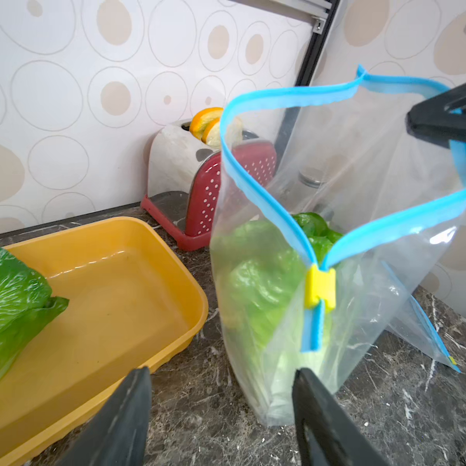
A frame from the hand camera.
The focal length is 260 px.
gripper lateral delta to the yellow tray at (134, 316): left by 133 mm
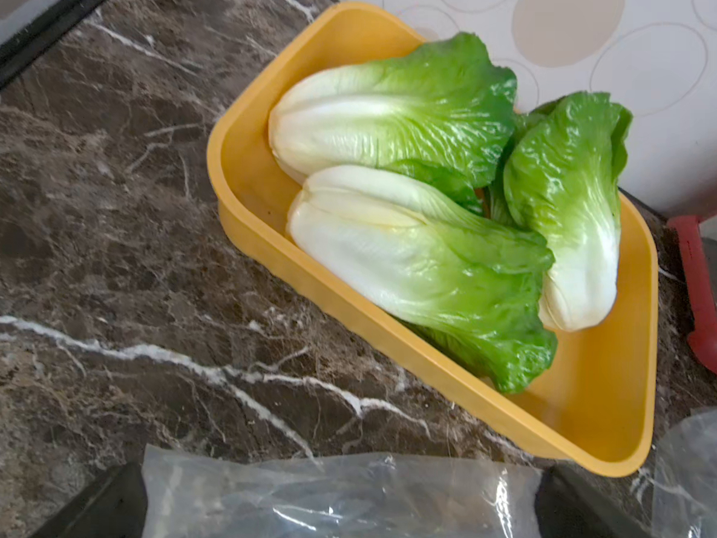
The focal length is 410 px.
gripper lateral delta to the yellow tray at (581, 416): right by 197 mm
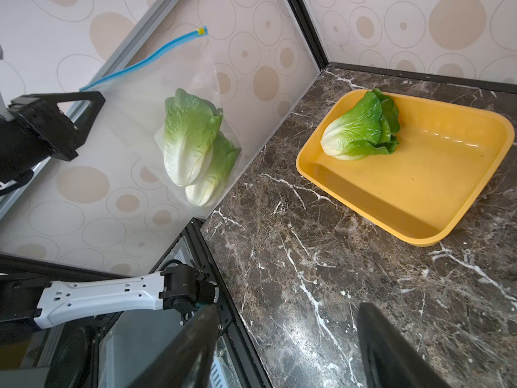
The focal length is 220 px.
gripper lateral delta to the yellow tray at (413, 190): right by 250 mm
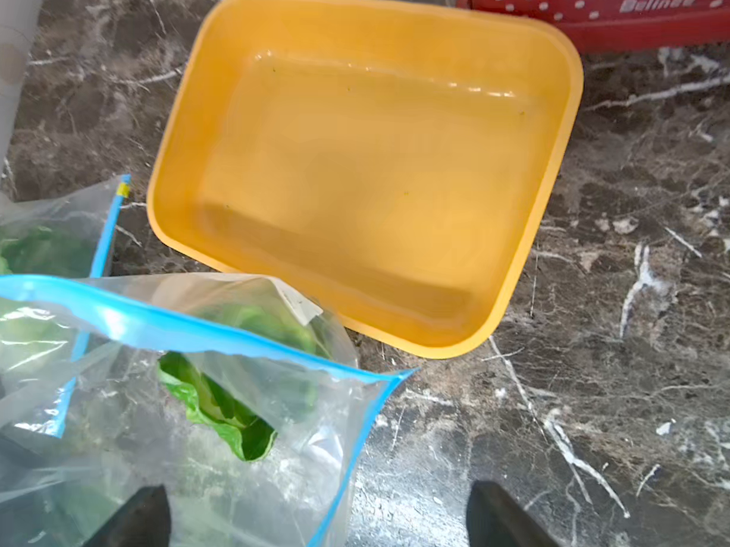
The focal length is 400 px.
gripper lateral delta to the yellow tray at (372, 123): right by 53 mm
